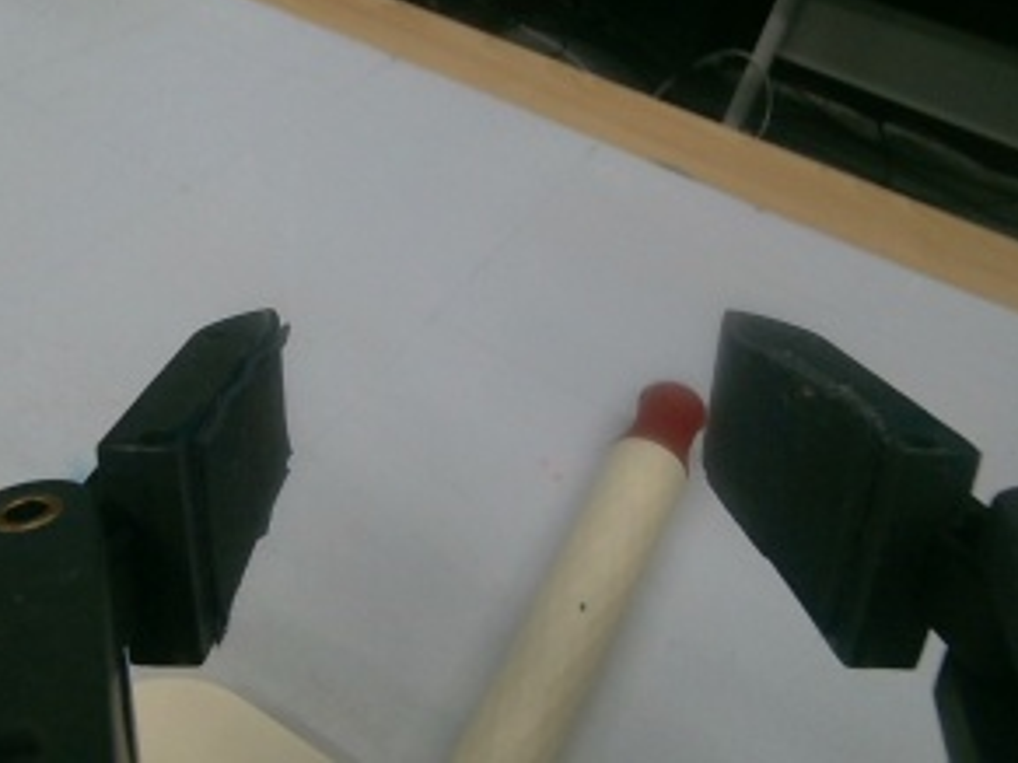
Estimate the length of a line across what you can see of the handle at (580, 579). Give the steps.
Real size ≈ 2.1 cm
Edge pixels: (553, 565), (627, 603)
Apparent size = √((627 - 553)² + (603 - 565)²) = 83 px
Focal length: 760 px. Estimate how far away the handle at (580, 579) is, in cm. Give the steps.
Depth = focal length · real size / apparent size = 760 · 2.1 / 83 = 19.2 cm
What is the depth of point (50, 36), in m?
0.381
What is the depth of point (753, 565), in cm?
21.9
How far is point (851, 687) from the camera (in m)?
0.198
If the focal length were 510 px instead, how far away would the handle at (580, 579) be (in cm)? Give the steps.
Depth = focal length · real size / apparent size = 510 · 2.1 / 83 = 12.9 cm
